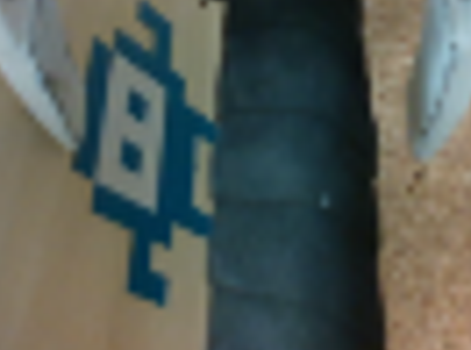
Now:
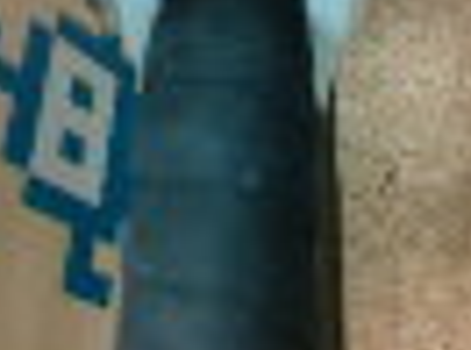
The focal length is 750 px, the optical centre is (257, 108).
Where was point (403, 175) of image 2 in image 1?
[431, 175]
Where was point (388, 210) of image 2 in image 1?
[418, 209]
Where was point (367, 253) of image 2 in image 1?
[398, 250]
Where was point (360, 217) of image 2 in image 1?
[390, 216]
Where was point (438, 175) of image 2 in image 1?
[467, 175]
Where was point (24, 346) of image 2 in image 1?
[98, 343]
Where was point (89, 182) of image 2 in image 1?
[146, 189]
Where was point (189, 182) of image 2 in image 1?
[269, 203]
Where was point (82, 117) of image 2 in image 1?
[139, 129]
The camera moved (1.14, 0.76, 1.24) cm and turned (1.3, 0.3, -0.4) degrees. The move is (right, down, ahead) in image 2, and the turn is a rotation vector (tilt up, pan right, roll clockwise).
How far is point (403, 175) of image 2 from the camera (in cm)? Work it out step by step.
Same point in image 1: (431, 175)
Lens distortion: small
Without the rotation = (431, 175) rotated by (-1.3, -0.3, 0.4) degrees = (427, 193)
Disparity in x = 427 - 403 = 24 px
Pixels from centre = 427 - 257 = 170 px
Depth = (focal length * move right - pixels from centre * move ahead) / disparity = (750 * 1.14 - 170 * 1.24) / 24 = (855 - 210.8) / 24 = 644.2 / 24 = 26.8 cm
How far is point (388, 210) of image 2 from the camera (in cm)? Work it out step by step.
Same point in image 1: (418, 209)
Lens distortion: small
Without the rotation = (418, 209) rotated by (-1.3, -0.3, 0.4) degrees = (414, 227)
Disparity in x = 414 - 388 = 26 px
Pixels from centre = 414 - 257 = 157 px
Depth = (focal length * move right - pixels from centre * move ahead) / disparity = (750 * 1.14 - 157 * 1.24) / 26 = (855 - 194.68) / 26 = 660.32 / 26 = 25.4 cm
